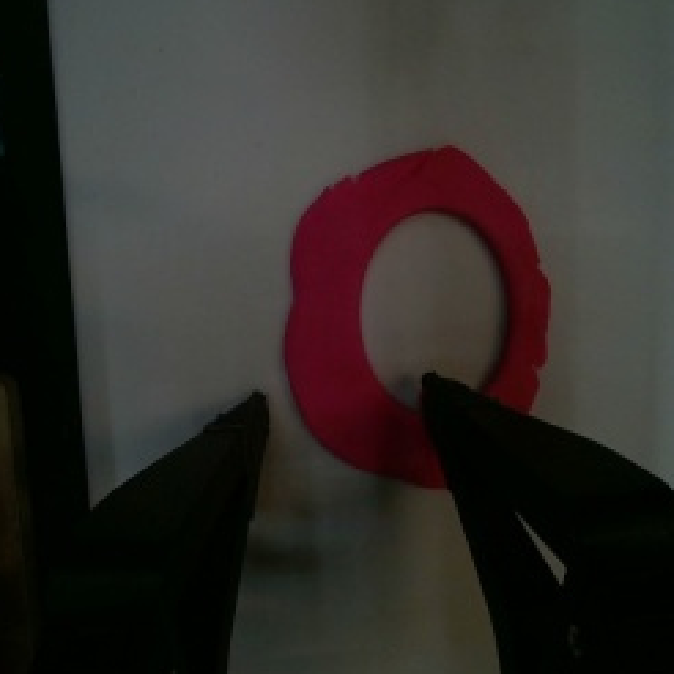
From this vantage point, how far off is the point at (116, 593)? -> 6.9 cm
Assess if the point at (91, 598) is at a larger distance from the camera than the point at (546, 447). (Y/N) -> N
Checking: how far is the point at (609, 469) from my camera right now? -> 8.1 cm
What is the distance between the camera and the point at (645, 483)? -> 7.7 cm
